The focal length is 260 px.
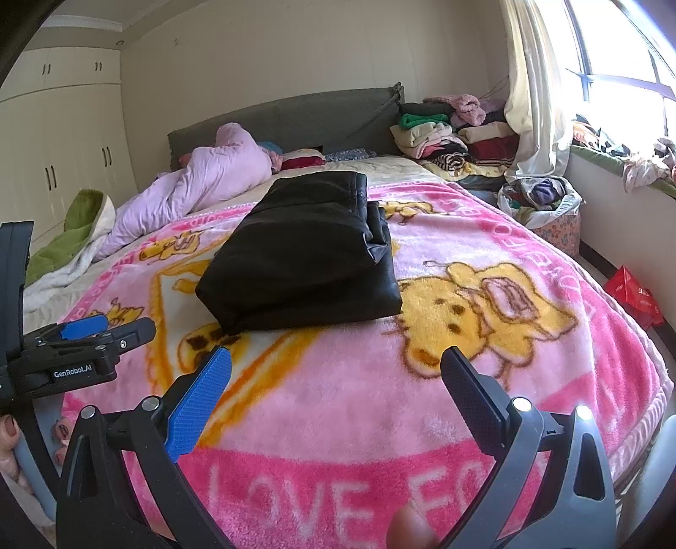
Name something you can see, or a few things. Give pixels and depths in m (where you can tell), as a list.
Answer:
- pink cartoon blanket (394, 401): 0.185 m
- bed (550, 321): 0.210 m
- curtained window (613, 55)

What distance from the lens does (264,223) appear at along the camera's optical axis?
0.982ft

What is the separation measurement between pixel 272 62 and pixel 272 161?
1198 mm

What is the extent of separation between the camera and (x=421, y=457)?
142mm

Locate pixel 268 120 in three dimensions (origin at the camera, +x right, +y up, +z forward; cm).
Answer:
(-56.4, 131.7, 184.9)

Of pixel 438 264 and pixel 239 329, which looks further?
pixel 438 264

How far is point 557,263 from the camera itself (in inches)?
11.65

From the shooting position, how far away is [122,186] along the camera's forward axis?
2.012m

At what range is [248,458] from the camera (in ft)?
0.505

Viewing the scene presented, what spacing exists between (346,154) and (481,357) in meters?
1.940

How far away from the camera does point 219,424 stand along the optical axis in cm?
18.0

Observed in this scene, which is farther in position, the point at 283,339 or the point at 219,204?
the point at 219,204

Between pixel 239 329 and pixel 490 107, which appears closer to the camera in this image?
pixel 239 329

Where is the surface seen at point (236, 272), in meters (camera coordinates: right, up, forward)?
(-0.100, 0.005, 0.248)

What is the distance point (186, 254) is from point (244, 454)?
50.2cm

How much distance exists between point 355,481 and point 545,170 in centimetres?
187.6

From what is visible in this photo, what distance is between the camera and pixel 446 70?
5.531 feet

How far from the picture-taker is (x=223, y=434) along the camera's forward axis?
0.565ft
